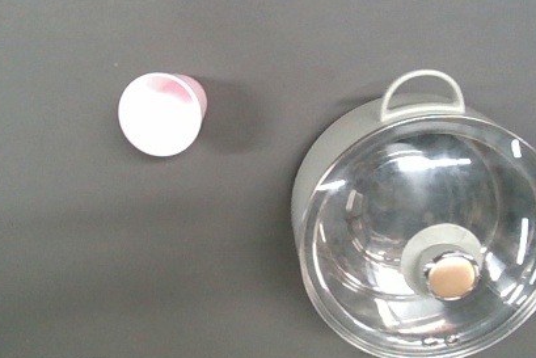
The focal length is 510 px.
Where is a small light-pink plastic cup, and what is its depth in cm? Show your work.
Position in the image: (161, 105)
Endpoints: (118, 110), (203, 118)
Apparent size = sqrt((203 - 118)**2 + (118 - 110)**2) = 85 px
Actual size ~ 7.7 cm
Depth = focal length * actual size / apparent size = 510 * 7.7 / 85 = 46.2 cm
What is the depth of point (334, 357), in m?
0.649
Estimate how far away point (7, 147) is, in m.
0.559
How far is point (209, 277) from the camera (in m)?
0.612
